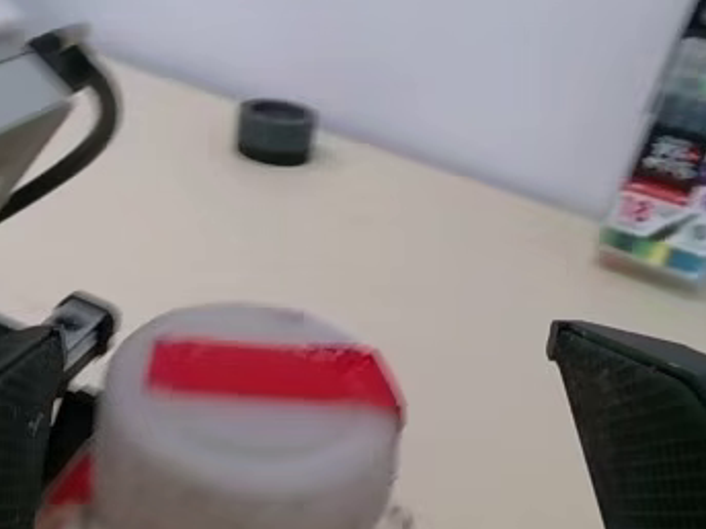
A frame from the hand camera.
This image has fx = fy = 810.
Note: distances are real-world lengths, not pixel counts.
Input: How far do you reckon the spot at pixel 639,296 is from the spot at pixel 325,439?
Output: 46 centimetres
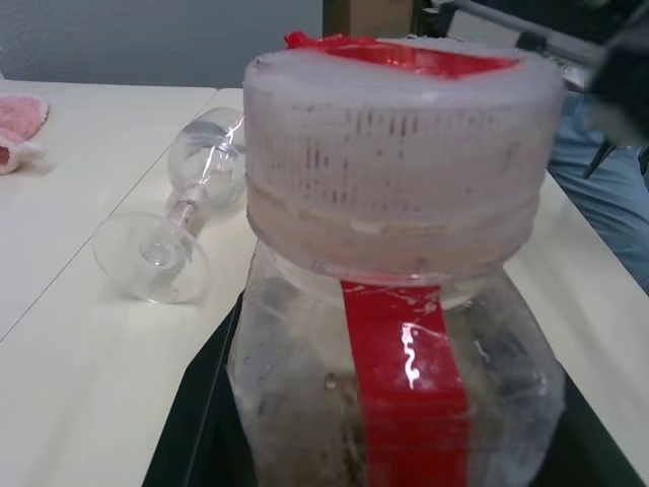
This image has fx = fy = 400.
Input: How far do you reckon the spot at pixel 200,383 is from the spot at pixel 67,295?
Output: 24 centimetres
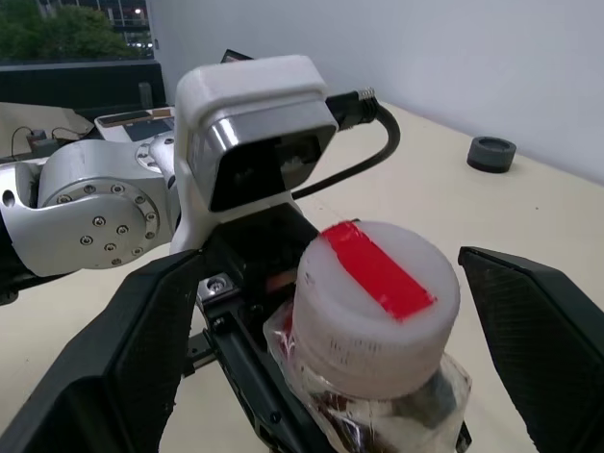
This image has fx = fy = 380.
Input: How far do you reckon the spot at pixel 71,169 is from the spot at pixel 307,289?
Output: 15 centimetres
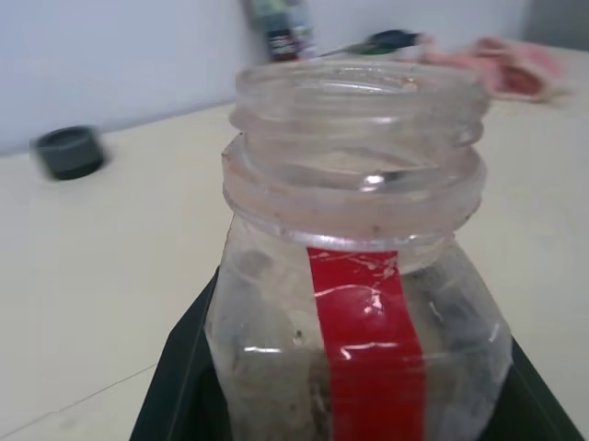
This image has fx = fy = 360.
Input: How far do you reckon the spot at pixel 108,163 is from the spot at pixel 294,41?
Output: 27 centimetres
